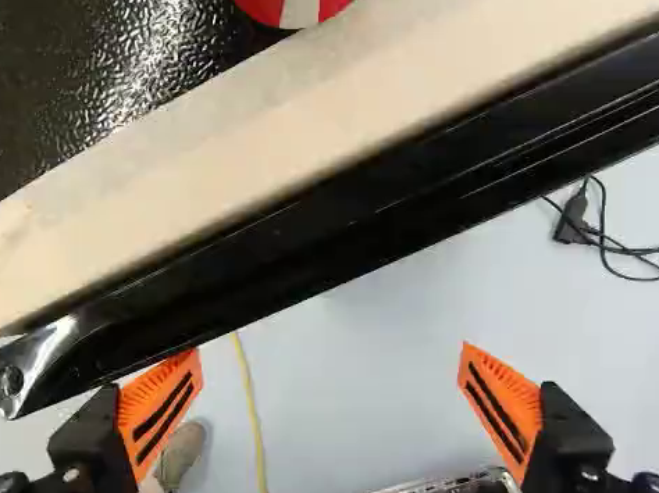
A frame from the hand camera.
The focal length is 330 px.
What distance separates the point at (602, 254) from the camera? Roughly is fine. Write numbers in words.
eighty-six centimetres
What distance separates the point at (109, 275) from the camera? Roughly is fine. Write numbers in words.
thirteen centimetres
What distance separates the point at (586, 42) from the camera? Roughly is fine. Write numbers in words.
twelve centimetres
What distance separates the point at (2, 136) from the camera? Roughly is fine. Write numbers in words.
fifteen centimetres
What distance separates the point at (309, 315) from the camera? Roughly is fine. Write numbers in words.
ninety-two centimetres
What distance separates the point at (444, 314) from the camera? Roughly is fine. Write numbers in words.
eighty-eight centimetres
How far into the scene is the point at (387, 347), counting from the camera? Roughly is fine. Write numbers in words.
eighty-nine centimetres
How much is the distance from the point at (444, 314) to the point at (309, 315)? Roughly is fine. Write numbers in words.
thirty-seven centimetres
